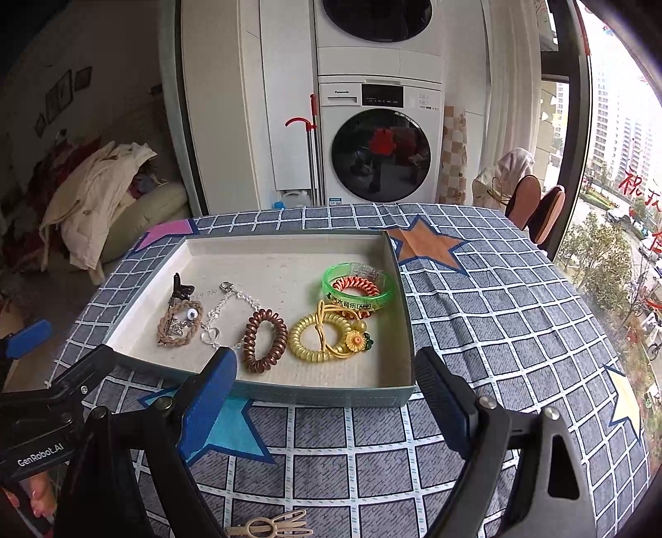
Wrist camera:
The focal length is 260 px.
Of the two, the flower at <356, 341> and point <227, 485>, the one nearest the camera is point <227, 485>.
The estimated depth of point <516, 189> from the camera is 0.653 m.
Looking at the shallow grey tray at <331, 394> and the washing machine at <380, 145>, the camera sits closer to the shallow grey tray.
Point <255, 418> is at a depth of 0.172 m.
